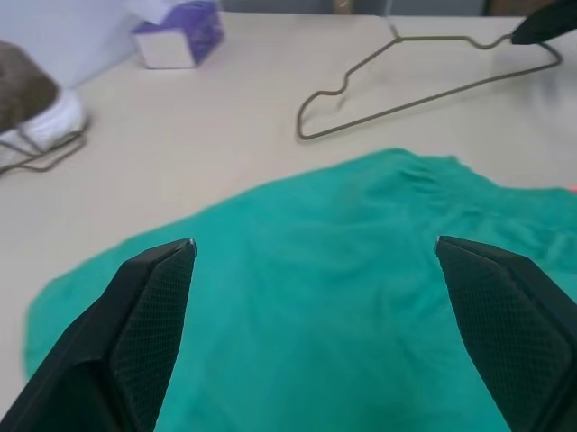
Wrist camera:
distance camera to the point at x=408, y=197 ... 10.3 inches
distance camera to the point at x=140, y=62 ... 24.0 inches
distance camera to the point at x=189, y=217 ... 11.6 inches
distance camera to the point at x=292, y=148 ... 13.8 inches
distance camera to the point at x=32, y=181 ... 14.9 inches
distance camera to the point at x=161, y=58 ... 21.9 inches
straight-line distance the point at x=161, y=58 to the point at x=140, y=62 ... 3.1 inches
